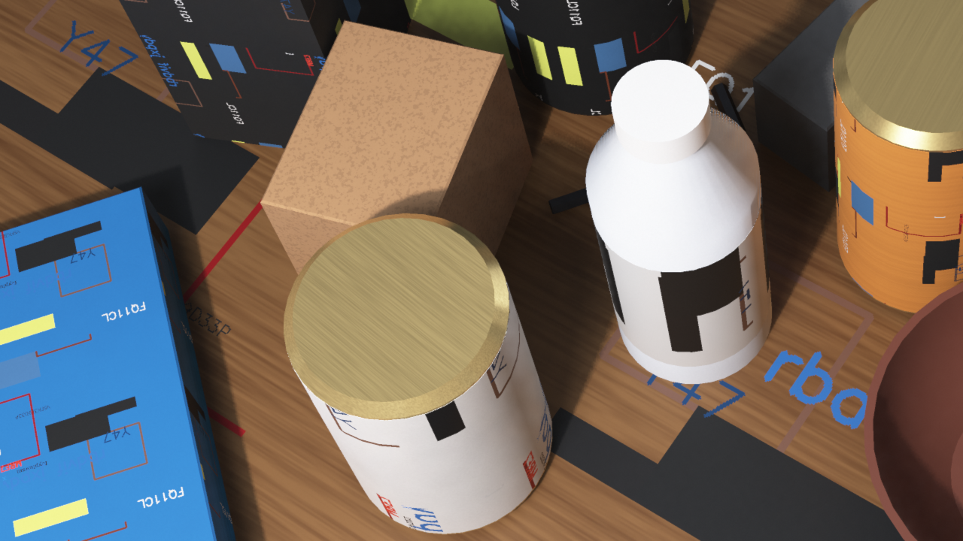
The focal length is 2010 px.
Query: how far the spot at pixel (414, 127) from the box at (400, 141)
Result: 0.7 cm
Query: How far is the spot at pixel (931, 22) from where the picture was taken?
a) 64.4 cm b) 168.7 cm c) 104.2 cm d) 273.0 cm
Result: a
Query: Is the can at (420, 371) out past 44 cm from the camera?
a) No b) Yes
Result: b
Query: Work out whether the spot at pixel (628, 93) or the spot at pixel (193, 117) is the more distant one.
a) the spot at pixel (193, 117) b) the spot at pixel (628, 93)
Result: a
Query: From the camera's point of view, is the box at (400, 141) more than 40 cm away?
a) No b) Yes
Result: b
